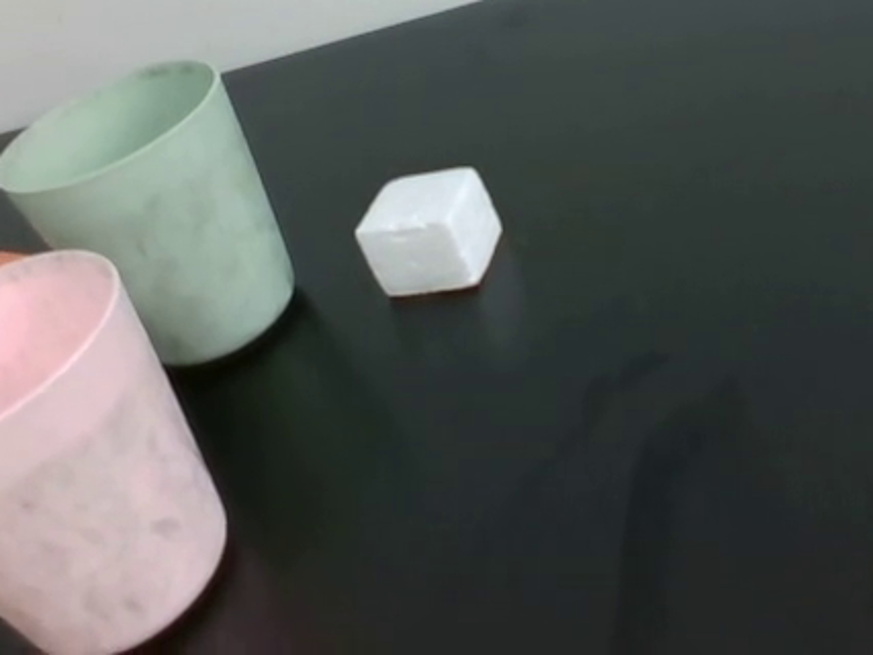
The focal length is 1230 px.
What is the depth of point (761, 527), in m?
0.274
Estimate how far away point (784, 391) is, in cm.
30.5
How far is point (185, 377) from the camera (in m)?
0.412
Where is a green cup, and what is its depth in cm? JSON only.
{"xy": [164, 205], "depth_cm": 38.3}
